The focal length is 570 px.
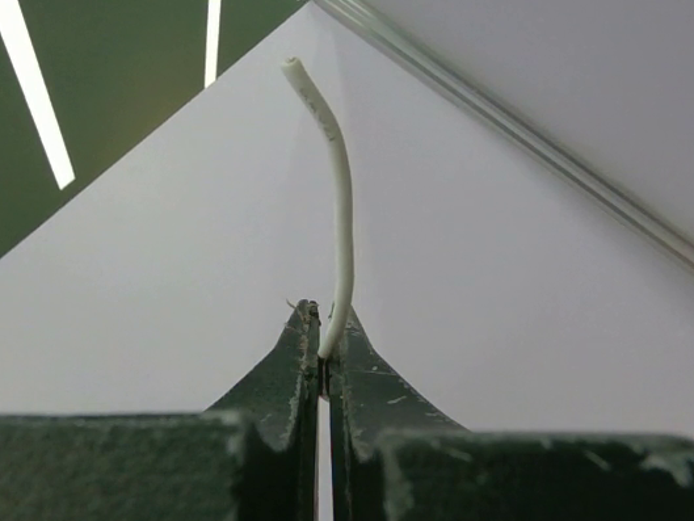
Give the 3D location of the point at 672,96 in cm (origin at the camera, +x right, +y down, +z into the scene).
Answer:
(39.8, -20.1, 69.8)

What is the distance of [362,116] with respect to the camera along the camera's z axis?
81.8 cm

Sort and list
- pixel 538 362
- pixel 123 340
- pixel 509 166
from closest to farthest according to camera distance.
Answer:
pixel 123 340 < pixel 538 362 < pixel 509 166

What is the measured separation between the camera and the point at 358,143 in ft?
2.613

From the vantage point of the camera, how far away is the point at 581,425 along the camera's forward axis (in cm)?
70.1

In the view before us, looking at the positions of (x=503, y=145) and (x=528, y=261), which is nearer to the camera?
(x=528, y=261)

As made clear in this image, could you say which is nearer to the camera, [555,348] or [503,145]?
[555,348]

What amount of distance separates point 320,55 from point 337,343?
0.806 metres

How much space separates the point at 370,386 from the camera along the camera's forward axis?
0.090 metres

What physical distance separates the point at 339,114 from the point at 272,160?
0.435 ft

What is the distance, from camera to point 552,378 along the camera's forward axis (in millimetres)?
717

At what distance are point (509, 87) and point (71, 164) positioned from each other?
2195 mm

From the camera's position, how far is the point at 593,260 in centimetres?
81.2

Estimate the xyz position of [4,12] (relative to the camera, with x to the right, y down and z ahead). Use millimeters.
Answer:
(-1116, -807, 1765)

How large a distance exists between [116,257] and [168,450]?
657 millimetres

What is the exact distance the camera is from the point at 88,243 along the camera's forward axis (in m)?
0.637

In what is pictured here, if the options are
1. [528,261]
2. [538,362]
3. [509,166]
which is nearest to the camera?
[538,362]

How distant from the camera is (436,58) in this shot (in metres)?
0.867

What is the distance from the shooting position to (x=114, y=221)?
656 millimetres

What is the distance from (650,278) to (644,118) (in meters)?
0.231

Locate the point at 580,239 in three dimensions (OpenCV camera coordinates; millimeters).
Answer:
(334, -31, 823)

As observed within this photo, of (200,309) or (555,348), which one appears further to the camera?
(555,348)

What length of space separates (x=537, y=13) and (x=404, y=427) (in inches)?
30.33
